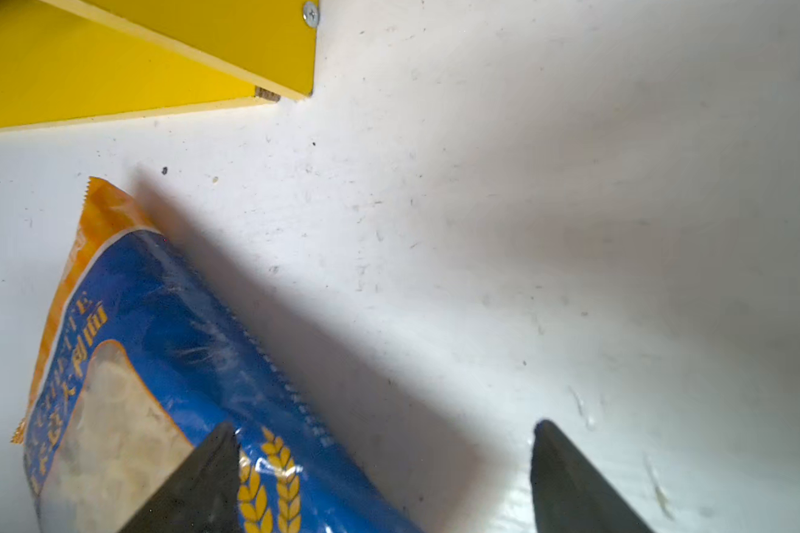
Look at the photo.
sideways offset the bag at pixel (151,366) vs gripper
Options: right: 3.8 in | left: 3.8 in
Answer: left: 3.8 in
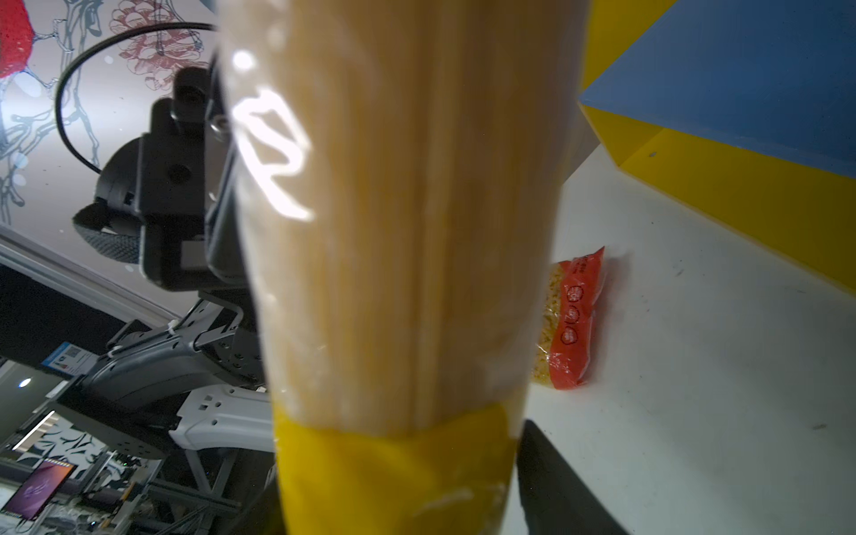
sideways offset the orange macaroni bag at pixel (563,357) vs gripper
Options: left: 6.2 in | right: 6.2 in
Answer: right: 6.2 in
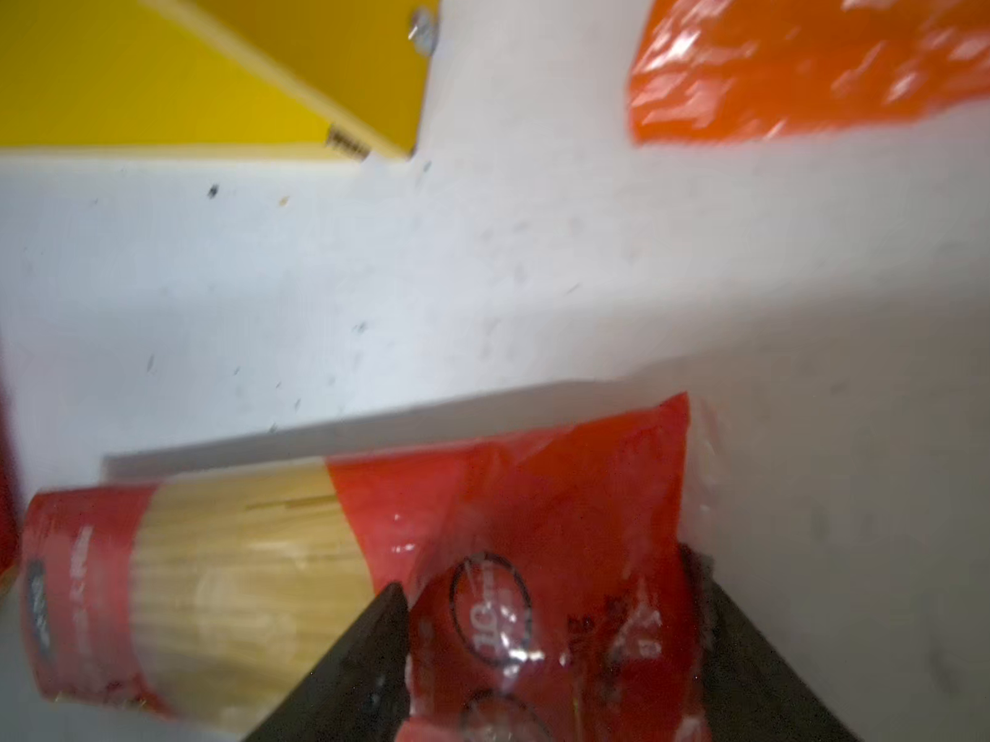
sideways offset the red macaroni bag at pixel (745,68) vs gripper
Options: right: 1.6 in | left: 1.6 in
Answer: right: 1.6 in
